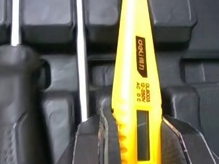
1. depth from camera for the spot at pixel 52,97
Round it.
About 11 cm.
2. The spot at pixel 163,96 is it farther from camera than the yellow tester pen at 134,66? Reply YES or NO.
YES.
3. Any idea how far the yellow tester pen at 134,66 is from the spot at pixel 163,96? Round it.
About 3 cm.
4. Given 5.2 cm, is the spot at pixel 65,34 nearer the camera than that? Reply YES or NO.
NO.
